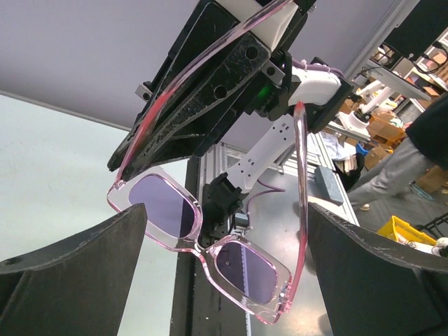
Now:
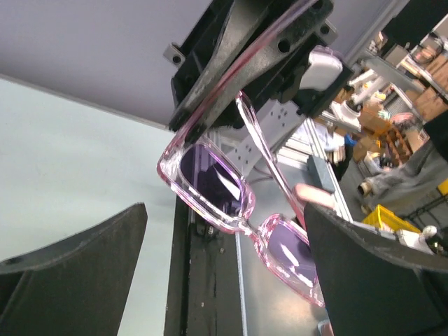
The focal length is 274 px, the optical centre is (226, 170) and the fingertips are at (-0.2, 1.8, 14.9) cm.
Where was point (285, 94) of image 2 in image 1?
[273, 113]
